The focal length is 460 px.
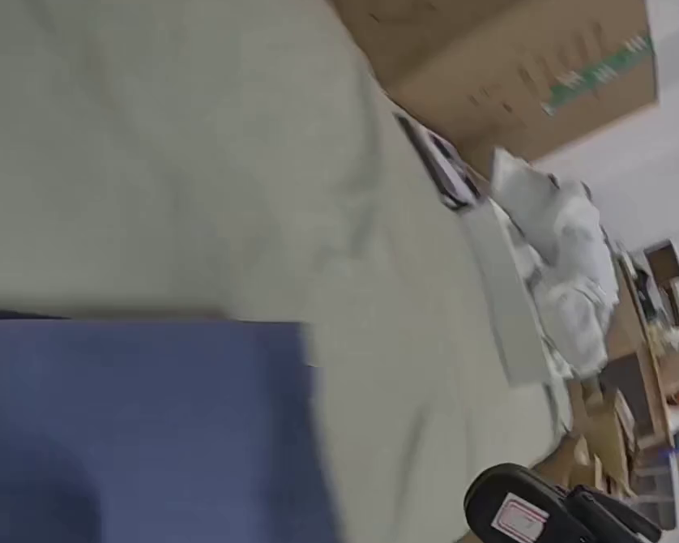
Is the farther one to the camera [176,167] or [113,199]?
[176,167]

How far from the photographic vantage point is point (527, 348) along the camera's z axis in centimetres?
63.3

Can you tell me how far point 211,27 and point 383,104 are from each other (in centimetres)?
34.6

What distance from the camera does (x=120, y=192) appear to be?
230 mm

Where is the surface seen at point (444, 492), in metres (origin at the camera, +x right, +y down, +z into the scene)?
(0.100, 0.189, 0.372)

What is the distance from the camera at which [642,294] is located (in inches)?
83.35

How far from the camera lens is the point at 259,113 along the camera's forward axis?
381 millimetres

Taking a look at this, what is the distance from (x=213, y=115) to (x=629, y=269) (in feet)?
7.706

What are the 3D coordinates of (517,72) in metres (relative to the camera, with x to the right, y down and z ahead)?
(0.320, -0.357, 0.751)

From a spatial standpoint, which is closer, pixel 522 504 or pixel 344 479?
pixel 522 504

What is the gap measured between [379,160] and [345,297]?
24.3 centimetres

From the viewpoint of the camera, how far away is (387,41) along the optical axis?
2.467 feet

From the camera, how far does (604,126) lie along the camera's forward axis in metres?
0.972

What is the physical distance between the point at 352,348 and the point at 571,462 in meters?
1.155

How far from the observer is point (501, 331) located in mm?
654

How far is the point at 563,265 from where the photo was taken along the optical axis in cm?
70.8

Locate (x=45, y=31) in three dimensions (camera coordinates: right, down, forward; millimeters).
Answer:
(-175, -167, 235)

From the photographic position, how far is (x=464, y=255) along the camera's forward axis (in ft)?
2.167

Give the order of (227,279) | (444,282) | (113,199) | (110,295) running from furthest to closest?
(444,282)
(227,279)
(113,199)
(110,295)

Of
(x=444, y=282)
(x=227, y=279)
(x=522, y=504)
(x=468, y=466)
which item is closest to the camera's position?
(x=522, y=504)

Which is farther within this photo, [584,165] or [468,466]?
[584,165]

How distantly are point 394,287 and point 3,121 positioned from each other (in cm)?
34.5

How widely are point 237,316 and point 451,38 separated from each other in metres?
0.631
